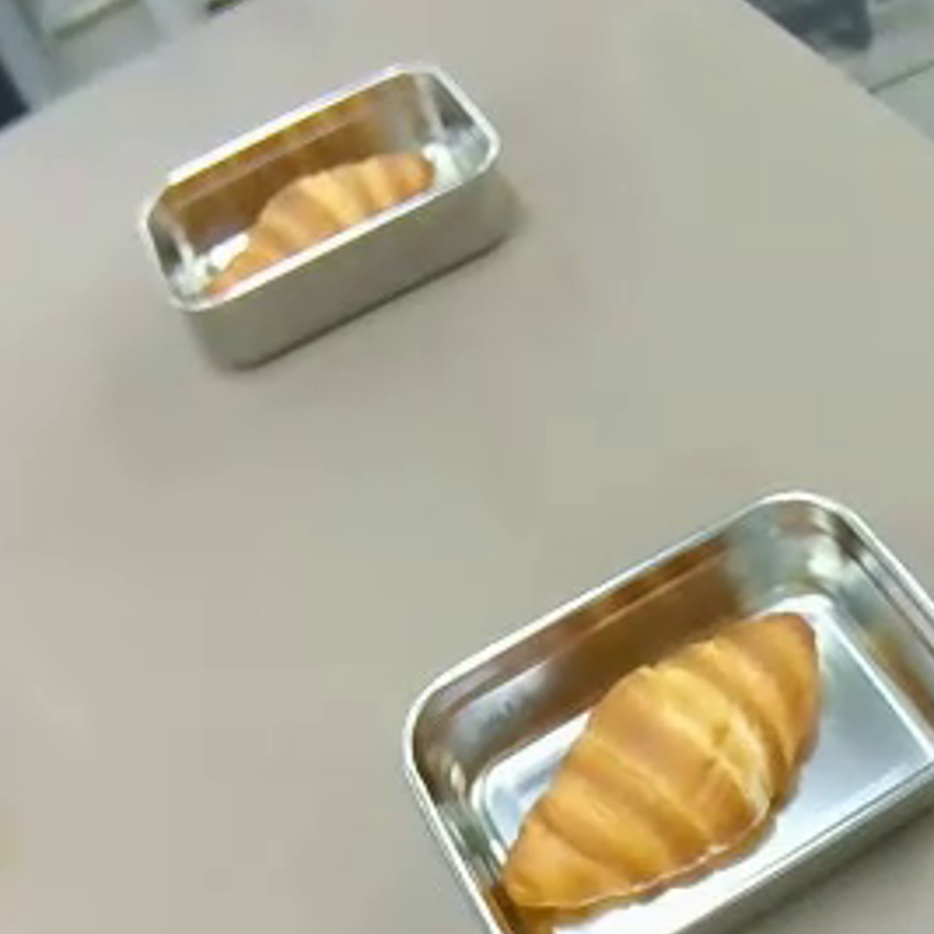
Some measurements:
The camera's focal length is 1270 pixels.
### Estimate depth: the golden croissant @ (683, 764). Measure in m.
0.429 meters from the camera.

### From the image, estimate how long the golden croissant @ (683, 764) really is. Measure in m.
I make the golden croissant @ (683, 764) about 0.121 meters.

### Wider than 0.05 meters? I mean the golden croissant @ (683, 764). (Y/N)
Y

